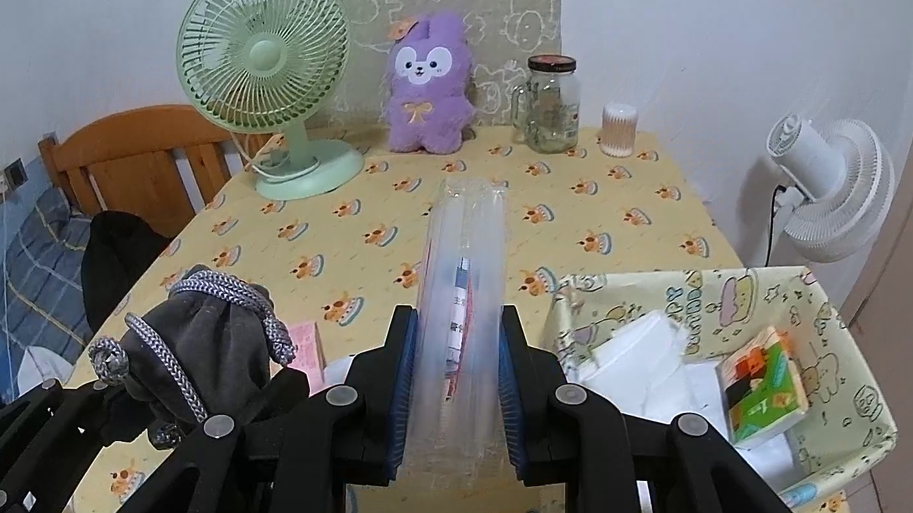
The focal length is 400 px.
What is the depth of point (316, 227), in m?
0.47
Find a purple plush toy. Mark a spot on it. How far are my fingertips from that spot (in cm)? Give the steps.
Where the fingertips would meet: pixel (456, 329), depth ≈ 12.9 cm
Purple plush toy: pixel (428, 90), depth ≈ 58.3 cm
Forward = object depth - fingertip depth = 58.3 - 12.9 = 45.4 cm
Right of the fingertips ≈ -3.9 cm
Down from the fingertips ≈ -22.7 cm
Distance = √(forward² + right² + down²) = √(45.4² + (-3.9)² + (-22.7)²) = 50.9 cm
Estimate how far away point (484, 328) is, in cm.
11.3
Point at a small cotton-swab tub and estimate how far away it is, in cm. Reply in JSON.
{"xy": [617, 120], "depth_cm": 55.8}
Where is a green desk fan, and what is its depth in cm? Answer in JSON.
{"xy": [267, 74], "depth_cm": 40.4}
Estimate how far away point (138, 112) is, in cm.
70.6
